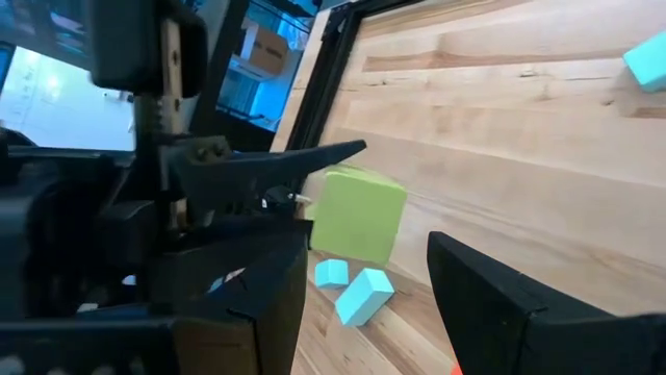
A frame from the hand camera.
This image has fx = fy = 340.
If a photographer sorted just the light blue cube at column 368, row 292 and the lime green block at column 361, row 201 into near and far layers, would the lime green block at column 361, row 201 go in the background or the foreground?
The foreground
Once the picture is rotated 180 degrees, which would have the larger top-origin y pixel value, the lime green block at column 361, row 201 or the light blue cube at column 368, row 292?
The lime green block
